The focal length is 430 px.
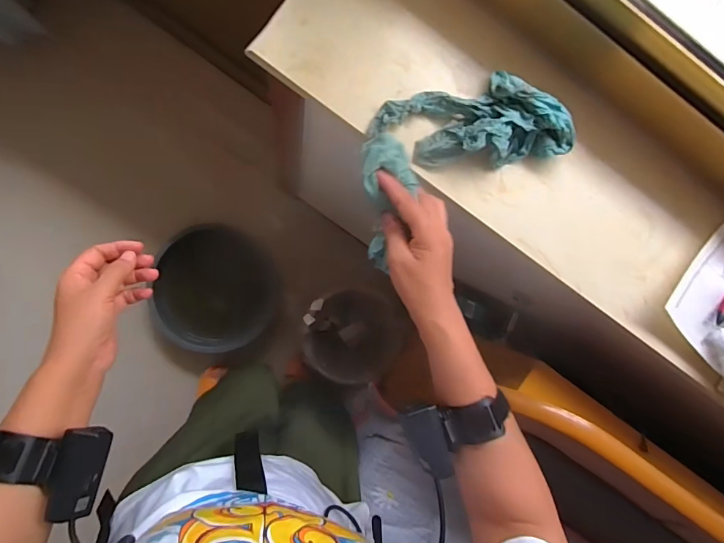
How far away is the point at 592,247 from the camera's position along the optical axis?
57.8 cm

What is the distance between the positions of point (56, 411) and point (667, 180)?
2.537ft

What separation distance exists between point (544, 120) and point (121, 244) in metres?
0.488

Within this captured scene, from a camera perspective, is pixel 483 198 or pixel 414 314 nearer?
pixel 414 314

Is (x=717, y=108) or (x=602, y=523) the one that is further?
(x=602, y=523)

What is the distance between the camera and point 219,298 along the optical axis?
4.397 feet

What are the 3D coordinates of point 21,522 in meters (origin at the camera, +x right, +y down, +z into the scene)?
(-0.281, 0.206, 0.337)

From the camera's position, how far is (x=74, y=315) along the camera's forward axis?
367mm

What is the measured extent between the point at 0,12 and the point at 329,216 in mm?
959

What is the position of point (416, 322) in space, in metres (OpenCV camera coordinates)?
(0.052, 0.049, 0.421)

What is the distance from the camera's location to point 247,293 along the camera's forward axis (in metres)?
1.352

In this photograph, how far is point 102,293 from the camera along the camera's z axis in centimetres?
38.3

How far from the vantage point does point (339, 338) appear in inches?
55.76

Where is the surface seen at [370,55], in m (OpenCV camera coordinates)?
(0.008, -0.256, 0.509)

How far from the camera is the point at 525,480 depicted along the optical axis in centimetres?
40.3

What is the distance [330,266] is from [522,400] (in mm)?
854

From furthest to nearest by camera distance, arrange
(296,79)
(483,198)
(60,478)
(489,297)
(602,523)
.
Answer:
(602,523), (489,297), (483,198), (296,79), (60,478)

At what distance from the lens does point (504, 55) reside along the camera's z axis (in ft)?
2.079

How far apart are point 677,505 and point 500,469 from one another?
16.76 inches

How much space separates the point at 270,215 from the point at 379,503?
36.06 inches

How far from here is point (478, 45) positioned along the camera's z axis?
2.037 ft

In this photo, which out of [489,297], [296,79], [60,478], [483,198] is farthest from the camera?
[489,297]

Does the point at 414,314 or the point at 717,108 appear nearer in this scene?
the point at 414,314
